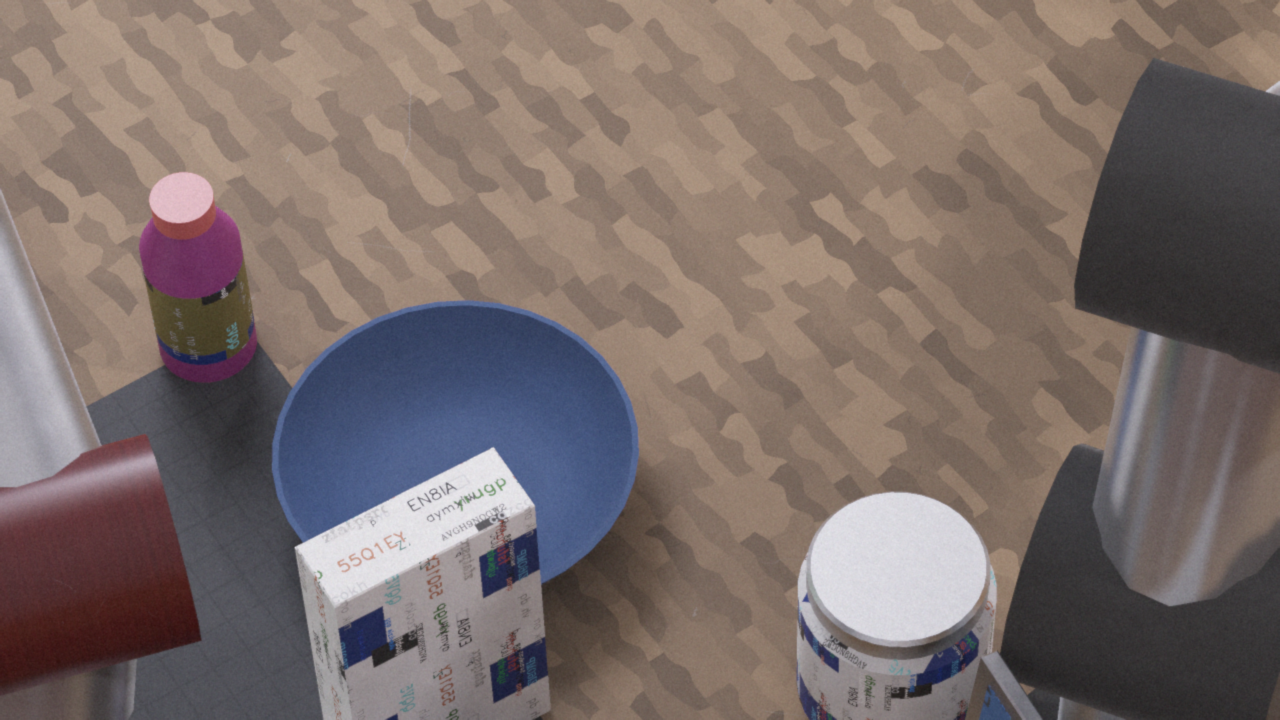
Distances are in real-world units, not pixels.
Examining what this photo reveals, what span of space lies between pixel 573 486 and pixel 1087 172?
322 mm

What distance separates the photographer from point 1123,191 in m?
1.57

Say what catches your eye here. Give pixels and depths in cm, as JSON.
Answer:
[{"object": "bowl", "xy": [453, 410], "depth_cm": 201.6}, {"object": "bottle", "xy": [196, 282], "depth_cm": 196.8}]

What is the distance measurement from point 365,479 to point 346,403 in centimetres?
3.9

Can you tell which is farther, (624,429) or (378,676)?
(624,429)

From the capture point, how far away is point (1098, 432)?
200.6cm

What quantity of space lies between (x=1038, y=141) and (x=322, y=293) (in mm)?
372

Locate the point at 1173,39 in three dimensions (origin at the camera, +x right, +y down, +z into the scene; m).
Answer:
(0.276, -0.166, 2.147)

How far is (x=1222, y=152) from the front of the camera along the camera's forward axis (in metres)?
1.56

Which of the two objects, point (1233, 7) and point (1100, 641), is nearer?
point (1100, 641)

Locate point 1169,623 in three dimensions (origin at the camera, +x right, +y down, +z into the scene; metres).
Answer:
(0.214, 0.107, 1.679)

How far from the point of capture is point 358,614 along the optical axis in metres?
1.77

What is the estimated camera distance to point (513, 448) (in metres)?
2.00

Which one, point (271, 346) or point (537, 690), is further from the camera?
point (271, 346)

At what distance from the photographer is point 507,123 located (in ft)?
6.97

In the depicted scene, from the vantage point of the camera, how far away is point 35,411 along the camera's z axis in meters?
1.55

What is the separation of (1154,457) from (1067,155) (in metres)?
0.48

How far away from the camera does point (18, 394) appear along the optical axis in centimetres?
154.9
